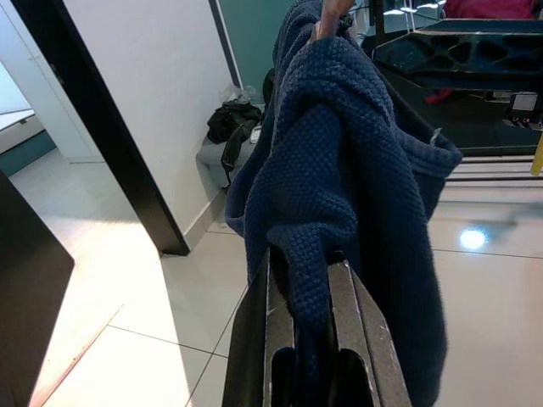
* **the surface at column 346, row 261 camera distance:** 82 millimetres.
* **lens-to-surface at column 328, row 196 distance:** 84 millimetres.
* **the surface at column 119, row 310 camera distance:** 1193 millimetres.
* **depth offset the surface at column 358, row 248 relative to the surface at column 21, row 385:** -865 millimetres.
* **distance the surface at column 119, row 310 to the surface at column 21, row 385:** 316 millimetres.
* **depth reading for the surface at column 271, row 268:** 82 millimetres.
